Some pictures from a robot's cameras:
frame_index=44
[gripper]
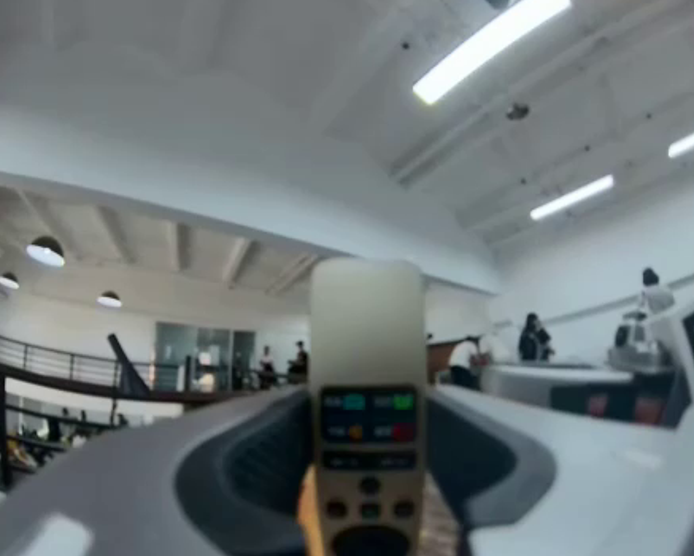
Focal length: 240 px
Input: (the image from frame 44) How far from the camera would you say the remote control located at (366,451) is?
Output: Around 0.10 m
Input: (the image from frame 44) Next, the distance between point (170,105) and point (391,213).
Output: Around 2.49 m
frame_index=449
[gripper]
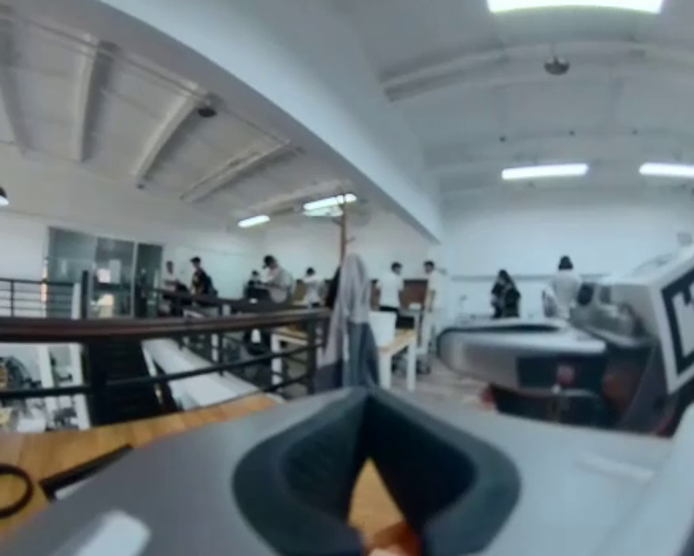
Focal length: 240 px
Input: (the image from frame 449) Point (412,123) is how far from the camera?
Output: Around 2.88 m
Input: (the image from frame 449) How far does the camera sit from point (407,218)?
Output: Around 3.06 m
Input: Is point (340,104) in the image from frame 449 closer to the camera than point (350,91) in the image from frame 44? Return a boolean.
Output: True
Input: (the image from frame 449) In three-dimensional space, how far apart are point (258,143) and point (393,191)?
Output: Around 2.60 m
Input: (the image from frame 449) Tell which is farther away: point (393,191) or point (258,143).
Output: Point (258,143)
